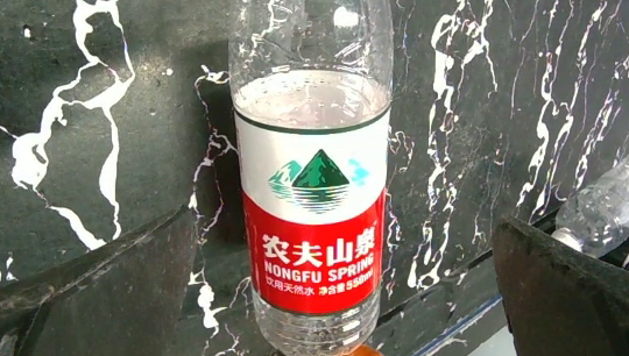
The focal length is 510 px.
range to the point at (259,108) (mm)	180
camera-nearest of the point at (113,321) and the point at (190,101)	point at (113,321)
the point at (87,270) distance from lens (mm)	99
